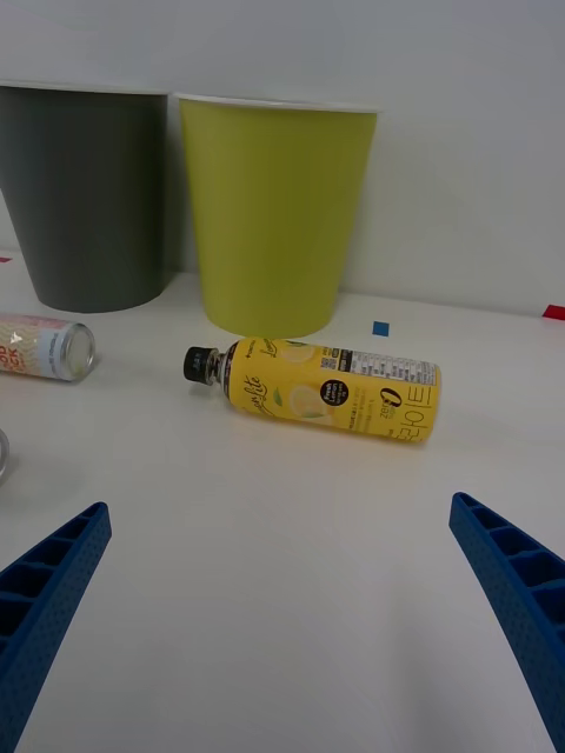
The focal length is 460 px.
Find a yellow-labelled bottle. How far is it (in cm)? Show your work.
Location: (319, 388)
Edges: (184, 364), (437, 406)
Span in pixels = √((437 - 184)² + (406 - 364)²) = 256 px
Actual span ≈ 20.3 cm
Distance from the camera = focal length × actual span / span in pixels = 460 × 20.3 / 256 = 36.5 cm
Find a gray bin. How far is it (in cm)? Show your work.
Location: (84, 194)
Edges: (83, 91), (85, 311)
Span in pixels = √((85 - 83)² + (311 - 91)²) = 220 px
Actual span ≈ 22.7 cm
Distance from the camera = focal length × actual span / span in pixels = 460 × 22.7 / 220 = 47.5 cm
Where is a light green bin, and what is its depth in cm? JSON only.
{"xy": [273, 212], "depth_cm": 42.8}
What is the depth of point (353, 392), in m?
0.347
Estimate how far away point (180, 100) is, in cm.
42.2
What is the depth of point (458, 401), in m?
0.433
